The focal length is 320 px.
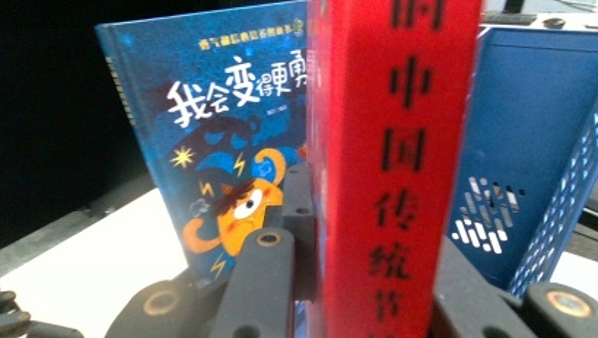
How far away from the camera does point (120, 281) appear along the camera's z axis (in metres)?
0.387

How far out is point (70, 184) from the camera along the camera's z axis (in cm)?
98.0

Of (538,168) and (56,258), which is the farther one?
(56,258)

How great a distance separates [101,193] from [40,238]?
468 millimetres

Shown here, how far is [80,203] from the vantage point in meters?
1.030

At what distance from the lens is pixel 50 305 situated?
36.3cm

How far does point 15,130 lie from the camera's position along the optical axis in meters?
0.824

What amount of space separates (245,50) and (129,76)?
0.095 metres

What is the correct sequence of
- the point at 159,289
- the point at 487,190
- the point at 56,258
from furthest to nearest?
the point at 56,258 > the point at 487,190 > the point at 159,289

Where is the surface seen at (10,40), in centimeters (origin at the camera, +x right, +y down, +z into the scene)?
(-70.6, -31.7, 77.5)

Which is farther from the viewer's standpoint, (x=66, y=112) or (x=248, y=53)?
(x=66, y=112)

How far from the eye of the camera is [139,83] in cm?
21.8

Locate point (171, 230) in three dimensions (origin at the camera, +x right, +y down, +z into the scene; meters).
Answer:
(-0.186, 0.090, 0.460)

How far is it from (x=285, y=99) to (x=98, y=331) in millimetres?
315

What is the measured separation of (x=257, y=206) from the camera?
0.309 metres

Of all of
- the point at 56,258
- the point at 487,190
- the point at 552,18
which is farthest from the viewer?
the point at 552,18

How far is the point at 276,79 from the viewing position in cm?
29.1

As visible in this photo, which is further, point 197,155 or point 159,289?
point 197,155

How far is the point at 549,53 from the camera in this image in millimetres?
239

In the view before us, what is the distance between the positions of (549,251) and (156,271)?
0.403 metres

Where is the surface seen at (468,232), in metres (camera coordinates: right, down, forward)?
(0.184, 0.069, 0.340)

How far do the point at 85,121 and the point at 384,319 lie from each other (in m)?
1.130
